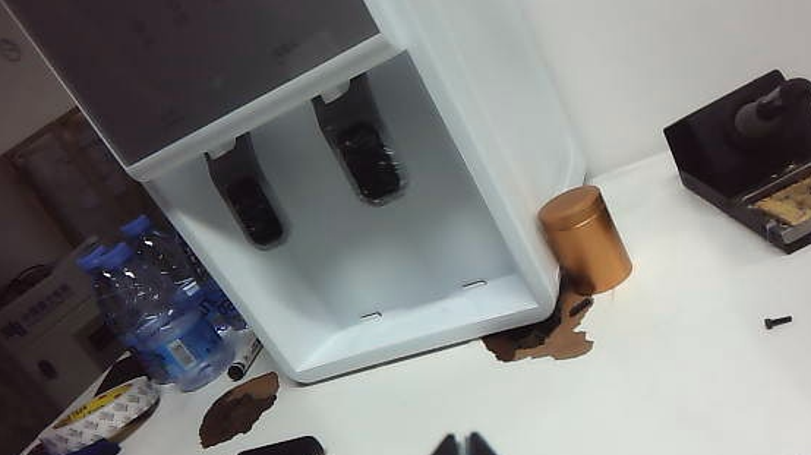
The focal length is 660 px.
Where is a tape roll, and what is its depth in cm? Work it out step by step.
Position in the image: (117, 405)
Endpoints: (49, 451), (153, 385)
Apparent size = sqrt((153 - 49)^2 + (451 - 385)^2) = 123 px
Physical size ≈ 12.1 cm
Distance from the camera = focal length * physical size / apparent size = 660 * 12.1 / 123 = 64.9 cm
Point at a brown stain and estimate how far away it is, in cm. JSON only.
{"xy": [239, 408], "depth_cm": 59.2}
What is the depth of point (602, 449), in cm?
34.0
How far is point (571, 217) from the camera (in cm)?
42.1
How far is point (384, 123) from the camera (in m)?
0.414
